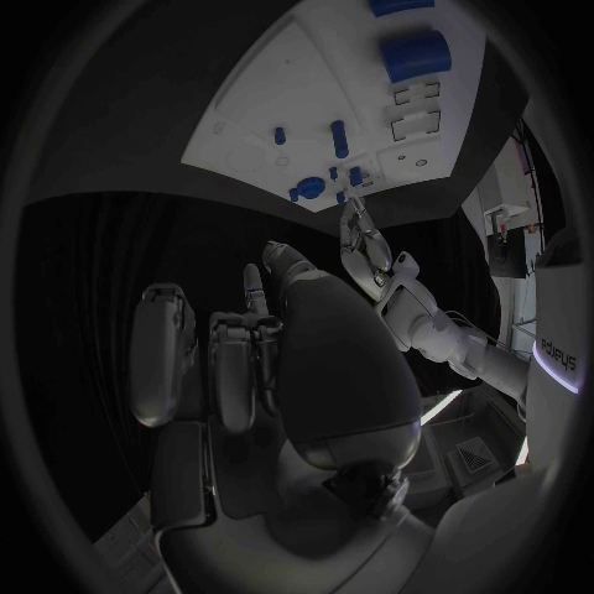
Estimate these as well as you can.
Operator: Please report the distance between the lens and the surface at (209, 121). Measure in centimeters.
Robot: 14.4 cm.
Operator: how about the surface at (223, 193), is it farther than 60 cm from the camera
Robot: No.
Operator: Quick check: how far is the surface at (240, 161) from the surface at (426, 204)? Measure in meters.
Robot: 0.576 m.
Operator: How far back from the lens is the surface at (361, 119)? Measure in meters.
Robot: 0.161 m.
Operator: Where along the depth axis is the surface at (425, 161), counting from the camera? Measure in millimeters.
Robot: 214 mm.
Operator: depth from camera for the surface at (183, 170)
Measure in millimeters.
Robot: 214 mm.
